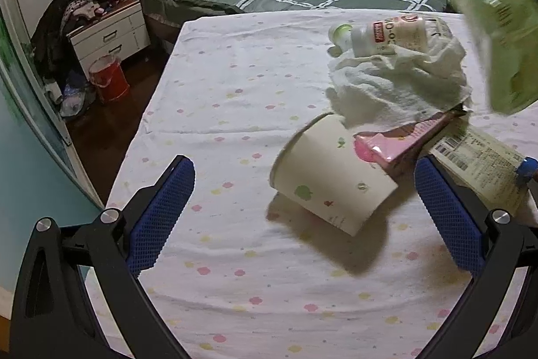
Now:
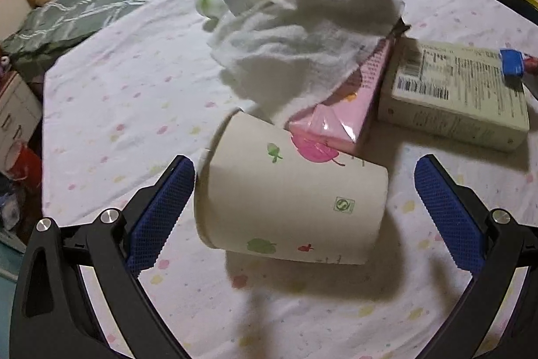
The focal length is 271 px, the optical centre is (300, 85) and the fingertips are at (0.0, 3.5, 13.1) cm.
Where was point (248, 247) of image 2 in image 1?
[295, 191]
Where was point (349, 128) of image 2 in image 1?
[390, 154]
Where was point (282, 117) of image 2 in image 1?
[354, 130]
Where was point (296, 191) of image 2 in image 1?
[342, 167]
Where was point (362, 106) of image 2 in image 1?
[404, 146]
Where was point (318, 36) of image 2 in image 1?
[399, 93]
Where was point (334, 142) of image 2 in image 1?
[377, 157]
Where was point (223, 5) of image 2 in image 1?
[348, 42]
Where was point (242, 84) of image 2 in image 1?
[340, 101]
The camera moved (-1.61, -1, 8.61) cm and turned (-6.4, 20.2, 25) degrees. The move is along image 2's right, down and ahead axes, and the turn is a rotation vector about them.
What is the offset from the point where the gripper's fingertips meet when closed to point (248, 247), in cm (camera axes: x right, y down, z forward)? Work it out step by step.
Same point in image 1: (295, 191)
Lens distortion: too large to triangulate
Estimated depth ≈ 11.2 cm
Right of the camera ≈ -2.5 cm
Down from the camera ≈ 7.8 cm
From the fingertips = (right, down, depth) - fingertips = (-2.5, 7.8, 11.2) - (0.0, 3.5, 13.1) = (-2.5, 4.3, -1.9) cm
If I closed now, would that point be between the fingertips? no
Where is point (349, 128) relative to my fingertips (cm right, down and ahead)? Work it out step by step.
Same point in image 1: (390, 154)
Lens distortion: too large to triangulate
Estimated depth ≈ 13.8 cm
Right of the camera = (x - centre x) * depth / focal length = (349 - 300) * 13.8 / 271 = 2.5 cm
Down from the camera = (y - centre y) * depth / focal length = (128 - 85) * 13.8 / 271 = 2.2 cm
From the fingertips = (right, down, depth) - fingertips = (2.5, 2.2, 13.8) - (0.0, 3.5, 13.1) = (2.5, -1.3, 0.7) cm
If I closed now, would that point be between the fingertips? maybe
